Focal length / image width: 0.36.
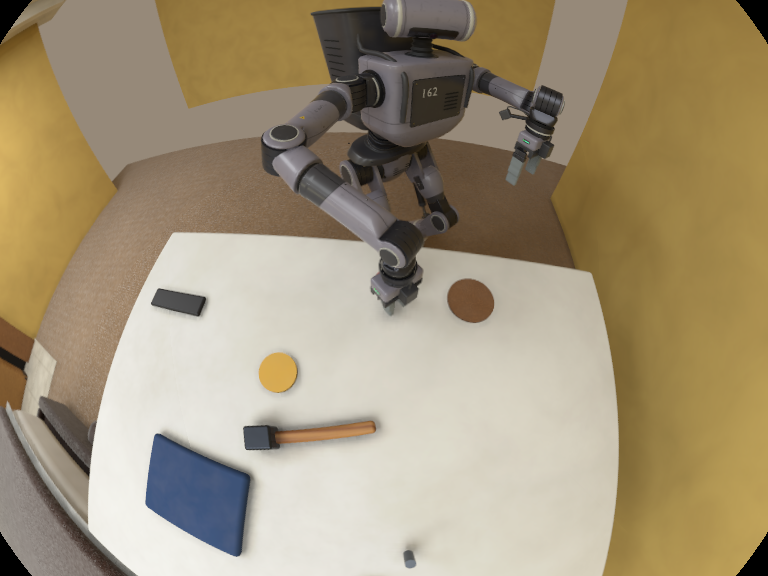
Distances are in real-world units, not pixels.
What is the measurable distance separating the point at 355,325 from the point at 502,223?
5.142 ft

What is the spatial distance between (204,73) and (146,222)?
11.475 feet

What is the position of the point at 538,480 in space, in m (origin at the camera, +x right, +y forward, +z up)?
(0.327, 0.415, -0.407)

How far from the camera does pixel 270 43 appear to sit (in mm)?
2758

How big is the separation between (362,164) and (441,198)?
0.413 m

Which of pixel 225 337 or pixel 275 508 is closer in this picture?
pixel 275 508

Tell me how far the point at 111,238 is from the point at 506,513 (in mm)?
3517

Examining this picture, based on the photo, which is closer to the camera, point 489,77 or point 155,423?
point 155,423

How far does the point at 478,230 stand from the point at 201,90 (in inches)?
212.77

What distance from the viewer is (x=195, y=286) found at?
2.166 ft

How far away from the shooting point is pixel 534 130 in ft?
1.530

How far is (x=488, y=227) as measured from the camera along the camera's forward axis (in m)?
1.749

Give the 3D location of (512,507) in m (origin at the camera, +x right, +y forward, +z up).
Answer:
(0.263, 0.390, -0.448)

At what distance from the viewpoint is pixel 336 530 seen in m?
0.377

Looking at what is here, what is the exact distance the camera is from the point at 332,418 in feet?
1.644

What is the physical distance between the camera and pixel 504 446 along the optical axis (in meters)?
0.463

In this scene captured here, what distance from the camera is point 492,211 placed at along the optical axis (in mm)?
1835

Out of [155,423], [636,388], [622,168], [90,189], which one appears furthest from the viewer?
[90,189]

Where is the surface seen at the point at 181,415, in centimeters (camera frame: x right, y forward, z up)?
(-48.0, 47.6, -30.2)

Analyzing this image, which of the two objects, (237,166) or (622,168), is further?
(237,166)

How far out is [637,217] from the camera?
959mm

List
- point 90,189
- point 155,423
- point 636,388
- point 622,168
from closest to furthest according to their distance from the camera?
point 155,423
point 636,388
point 622,168
point 90,189

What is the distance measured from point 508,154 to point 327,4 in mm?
3278
